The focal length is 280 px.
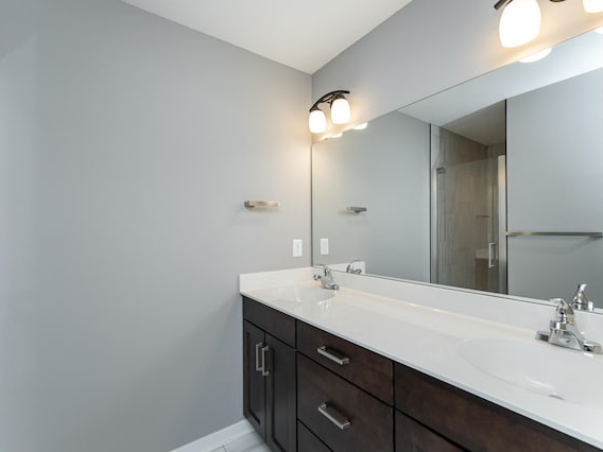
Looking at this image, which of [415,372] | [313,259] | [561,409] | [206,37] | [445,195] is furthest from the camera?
[313,259]

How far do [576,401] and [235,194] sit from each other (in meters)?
1.74

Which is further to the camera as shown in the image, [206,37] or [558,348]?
[206,37]

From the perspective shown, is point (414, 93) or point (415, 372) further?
point (414, 93)

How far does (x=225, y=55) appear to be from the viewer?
5.81 ft

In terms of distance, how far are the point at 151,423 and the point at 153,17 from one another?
7.18 feet

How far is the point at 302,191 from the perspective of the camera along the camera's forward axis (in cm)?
209

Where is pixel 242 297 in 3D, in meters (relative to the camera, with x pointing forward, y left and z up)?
(1.82, 0.38, -0.46)

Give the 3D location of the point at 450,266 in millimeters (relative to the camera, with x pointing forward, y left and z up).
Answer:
(1323, -722, -197)

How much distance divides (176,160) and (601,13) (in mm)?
1869

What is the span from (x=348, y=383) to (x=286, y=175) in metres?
1.39

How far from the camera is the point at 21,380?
1.26 m

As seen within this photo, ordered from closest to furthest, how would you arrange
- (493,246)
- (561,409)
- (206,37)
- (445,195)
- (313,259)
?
(561,409)
(493,246)
(445,195)
(206,37)
(313,259)

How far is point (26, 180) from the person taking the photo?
1274 millimetres

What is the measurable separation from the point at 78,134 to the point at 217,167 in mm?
661

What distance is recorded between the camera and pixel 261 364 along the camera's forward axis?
5.22 feet

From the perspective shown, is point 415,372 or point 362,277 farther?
point 362,277

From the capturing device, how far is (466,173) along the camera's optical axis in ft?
4.15

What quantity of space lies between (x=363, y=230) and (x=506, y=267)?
33.3 inches

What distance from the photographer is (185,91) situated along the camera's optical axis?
5.37 feet

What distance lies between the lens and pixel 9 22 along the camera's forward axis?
48.7 inches

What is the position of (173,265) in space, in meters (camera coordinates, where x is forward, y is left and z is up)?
(1.60, 0.72, -0.22)

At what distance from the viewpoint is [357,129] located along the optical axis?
1.83 meters
